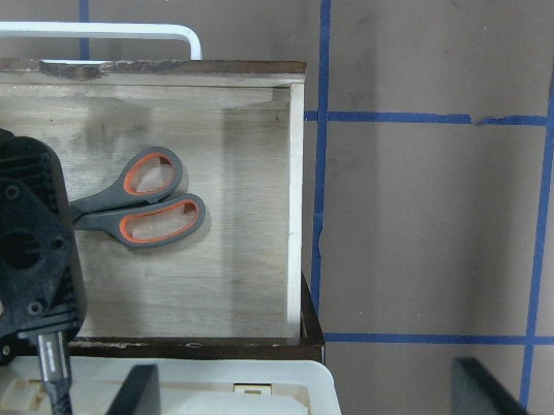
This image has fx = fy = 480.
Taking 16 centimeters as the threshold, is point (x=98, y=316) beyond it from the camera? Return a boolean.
True

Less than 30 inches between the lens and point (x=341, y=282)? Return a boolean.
True

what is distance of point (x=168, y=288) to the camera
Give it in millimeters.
391 millimeters

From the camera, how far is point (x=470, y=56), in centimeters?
48.8 centimeters

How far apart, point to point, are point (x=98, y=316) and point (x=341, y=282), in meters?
0.251 meters

